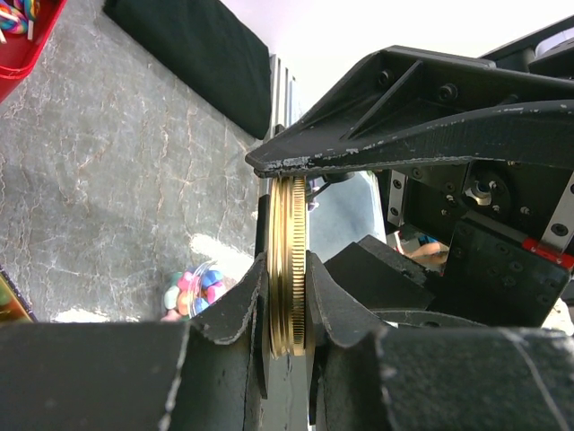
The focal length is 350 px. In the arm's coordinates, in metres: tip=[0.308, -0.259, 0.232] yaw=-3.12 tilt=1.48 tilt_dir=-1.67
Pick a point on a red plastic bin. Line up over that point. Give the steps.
Red plastic bin: at (21, 53)
Spot straight below the gripper: (52, 333)
Offset right in the image: about -0.100 m
Offset up in the image: about 0.216 m
Image right, in the arm's axes = (cos(yaw), sin(yaw)) = (cos(-3.12), sin(-3.12)) = (-1.000, -0.022)
Image up, in the arm's axes = (-sin(yaw), cos(yaw)) = (0.022, -1.000)
Move = offset right * image right + offset up * image up = -0.100 * (-1.000, -0.022) + 0.216 * (0.022, -1.000) = (0.105, -0.214) m
New position = tip + move = (0.308, -0.259) + (0.105, -0.214) = (0.413, -0.473) m
Distance to move = sqrt(0.105^2 + (-0.214)^2) = 0.238 m
Lined up before moving (within 0.02 m)? 0.238 >= 0.02, so no
